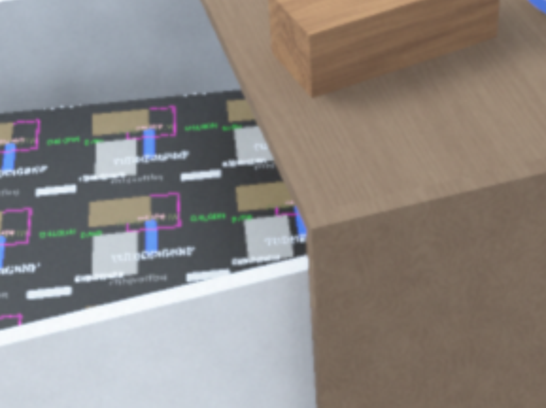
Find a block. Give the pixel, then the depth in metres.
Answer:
[384, 14], 0.533 metres

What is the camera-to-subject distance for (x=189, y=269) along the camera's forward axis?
1.971 ft

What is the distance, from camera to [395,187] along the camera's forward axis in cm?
49.4

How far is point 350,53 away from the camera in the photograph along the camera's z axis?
1.767 feet

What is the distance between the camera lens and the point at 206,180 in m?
0.65

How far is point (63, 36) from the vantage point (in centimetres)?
72.1
